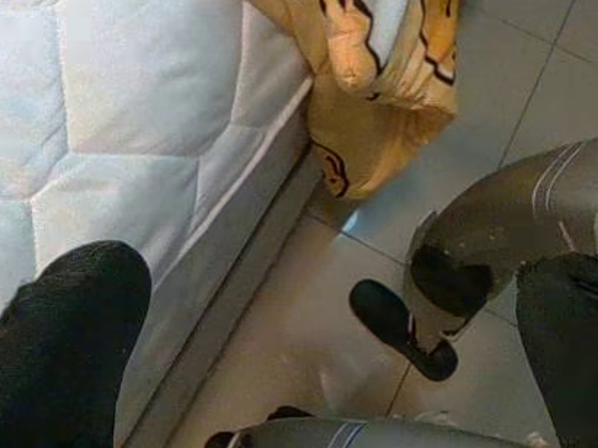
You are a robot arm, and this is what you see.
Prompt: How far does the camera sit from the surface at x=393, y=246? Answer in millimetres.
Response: 921 millimetres

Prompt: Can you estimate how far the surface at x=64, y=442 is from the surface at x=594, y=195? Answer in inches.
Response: 14.6 inches

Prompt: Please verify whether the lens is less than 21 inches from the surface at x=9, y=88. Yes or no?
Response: yes

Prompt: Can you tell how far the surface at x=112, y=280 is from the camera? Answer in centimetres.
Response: 8.8 centimetres

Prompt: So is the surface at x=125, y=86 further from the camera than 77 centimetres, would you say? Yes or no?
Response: no

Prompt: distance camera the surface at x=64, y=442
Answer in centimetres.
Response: 6.9 centimetres

